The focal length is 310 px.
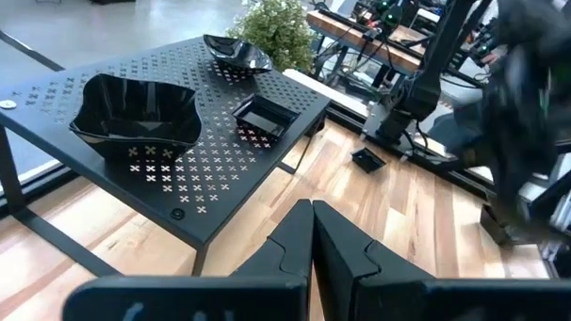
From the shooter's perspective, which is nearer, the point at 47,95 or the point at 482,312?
the point at 482,312

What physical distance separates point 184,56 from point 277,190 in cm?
24.2

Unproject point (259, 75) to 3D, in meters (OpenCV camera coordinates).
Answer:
(-0.037, -0.121, 0.440)

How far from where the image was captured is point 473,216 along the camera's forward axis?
0.634 metres

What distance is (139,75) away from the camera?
339mm

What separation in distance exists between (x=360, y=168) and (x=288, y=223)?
22.47 inches

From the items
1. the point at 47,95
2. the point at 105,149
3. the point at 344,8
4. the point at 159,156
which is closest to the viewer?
the point at 105,149

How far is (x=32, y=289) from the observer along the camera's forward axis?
0.284 meters

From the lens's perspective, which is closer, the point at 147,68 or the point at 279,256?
the point at 279,256

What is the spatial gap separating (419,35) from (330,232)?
231.2cm

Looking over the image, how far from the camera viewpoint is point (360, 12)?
1913 mm

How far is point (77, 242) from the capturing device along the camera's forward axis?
1.082ft

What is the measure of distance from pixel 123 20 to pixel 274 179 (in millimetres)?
3400

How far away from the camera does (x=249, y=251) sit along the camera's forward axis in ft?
1.288

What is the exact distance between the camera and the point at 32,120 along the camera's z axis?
24.2 cm

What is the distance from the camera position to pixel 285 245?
7.0 cm

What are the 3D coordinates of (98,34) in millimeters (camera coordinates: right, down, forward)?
(-1672, -1129, 2731)

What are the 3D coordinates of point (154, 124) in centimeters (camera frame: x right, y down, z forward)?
(-12.1, -3.3, 28.3)

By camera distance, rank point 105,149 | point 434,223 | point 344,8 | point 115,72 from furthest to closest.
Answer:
point 344,8 > point 434,223 > point 115,72 > point 105,149

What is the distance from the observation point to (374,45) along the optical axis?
5.683ft

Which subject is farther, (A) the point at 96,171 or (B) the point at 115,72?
(B) the point at 115,72

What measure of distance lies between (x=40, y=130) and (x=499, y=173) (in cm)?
48.3

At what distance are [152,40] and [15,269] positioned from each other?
3172 millimetres
